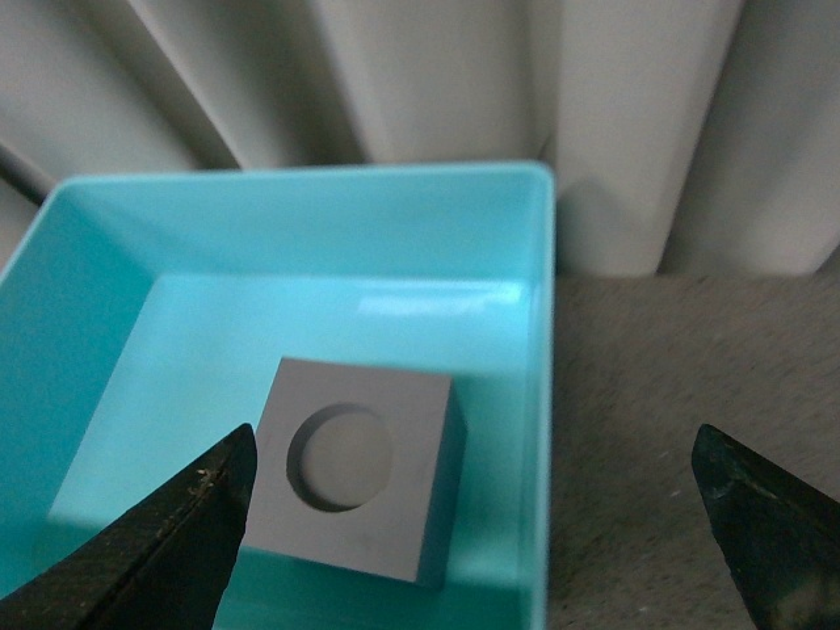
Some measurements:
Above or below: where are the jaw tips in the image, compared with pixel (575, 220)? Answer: The jaw tips appear below pixel (575, 220) in the image.
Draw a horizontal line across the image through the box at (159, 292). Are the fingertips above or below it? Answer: The fingertips appear below the box at (159, 292) in the image.
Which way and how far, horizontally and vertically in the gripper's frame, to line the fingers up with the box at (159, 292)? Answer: The alignment correction needed for the box at (159, 292) in the gripper's frame is 21.8 centimeters to the left and 11.8 centimeters down.
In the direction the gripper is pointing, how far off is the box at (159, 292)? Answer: The box at (159, 292) is 29.5 centimeters ahead.
